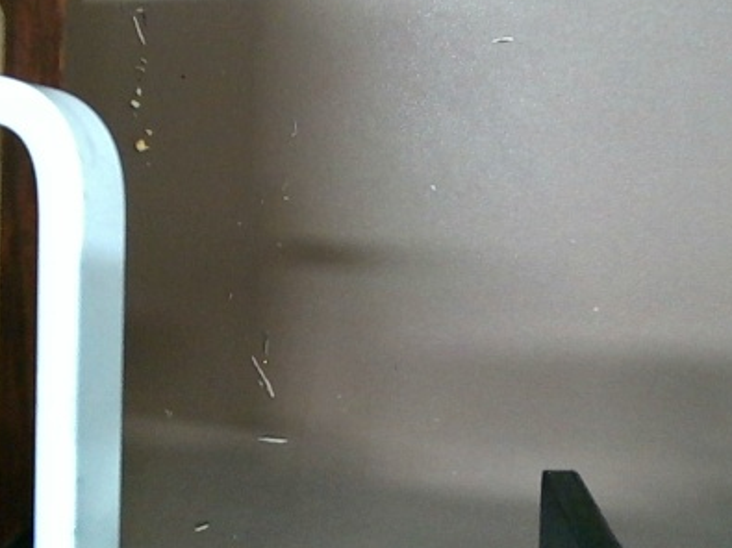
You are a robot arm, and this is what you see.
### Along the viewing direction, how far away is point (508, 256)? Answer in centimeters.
24.7

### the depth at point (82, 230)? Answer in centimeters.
10.8

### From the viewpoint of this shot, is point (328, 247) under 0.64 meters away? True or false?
True

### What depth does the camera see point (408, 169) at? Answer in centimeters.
25.3

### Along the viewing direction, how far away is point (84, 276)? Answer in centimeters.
11.0

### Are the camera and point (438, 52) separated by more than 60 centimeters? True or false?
False

